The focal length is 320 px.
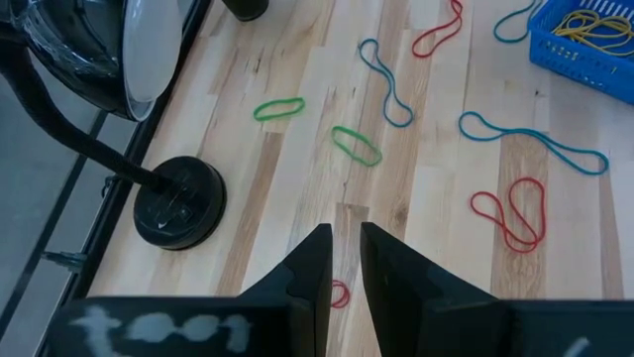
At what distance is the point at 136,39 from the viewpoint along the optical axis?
0.199 meters

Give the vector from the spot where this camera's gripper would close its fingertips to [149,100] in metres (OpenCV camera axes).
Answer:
(-0.141, -0.081, 0.135)

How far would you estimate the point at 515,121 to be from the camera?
36.1cm

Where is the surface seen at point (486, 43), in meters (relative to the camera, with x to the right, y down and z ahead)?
(0.214, -0.177, 0.406)

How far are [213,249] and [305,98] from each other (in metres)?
0.237

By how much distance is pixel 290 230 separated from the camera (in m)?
0.388

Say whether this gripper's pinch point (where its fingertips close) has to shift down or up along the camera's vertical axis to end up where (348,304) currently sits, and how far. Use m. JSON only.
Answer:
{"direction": "down", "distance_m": 0.112}

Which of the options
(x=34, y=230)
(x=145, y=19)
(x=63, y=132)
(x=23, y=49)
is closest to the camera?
(x=145, y=19)

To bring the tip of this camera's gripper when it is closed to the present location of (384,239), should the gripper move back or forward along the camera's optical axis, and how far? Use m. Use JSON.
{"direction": "back", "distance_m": 0.019}

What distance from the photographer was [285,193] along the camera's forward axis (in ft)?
1.336

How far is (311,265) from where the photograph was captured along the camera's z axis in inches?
2.89

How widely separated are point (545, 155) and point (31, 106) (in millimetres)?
498

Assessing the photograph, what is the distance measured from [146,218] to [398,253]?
1.346ft

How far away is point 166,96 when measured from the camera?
52.3 centimetres

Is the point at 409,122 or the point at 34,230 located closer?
the point at 409,122

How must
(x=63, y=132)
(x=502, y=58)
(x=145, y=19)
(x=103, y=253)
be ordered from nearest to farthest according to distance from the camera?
(x=145, y=19), (x=63, y=132), (x=502, y=58), (x=103, y=253)

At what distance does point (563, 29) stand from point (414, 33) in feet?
0.562

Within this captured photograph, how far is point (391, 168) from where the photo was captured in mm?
382

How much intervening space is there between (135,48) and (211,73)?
1.103ft

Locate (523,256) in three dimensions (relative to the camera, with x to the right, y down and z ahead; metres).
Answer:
(0.201, 0.073, 0.313)

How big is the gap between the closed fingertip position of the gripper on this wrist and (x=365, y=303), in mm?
256

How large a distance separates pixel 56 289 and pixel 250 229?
0.275m

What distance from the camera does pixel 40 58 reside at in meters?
0.212

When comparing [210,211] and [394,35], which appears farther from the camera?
[394,35]

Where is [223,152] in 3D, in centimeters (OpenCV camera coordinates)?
(-13.6, -4.2, 45.7)

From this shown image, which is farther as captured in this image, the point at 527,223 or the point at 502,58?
the point at 502,58

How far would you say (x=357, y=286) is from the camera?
1.135 feet
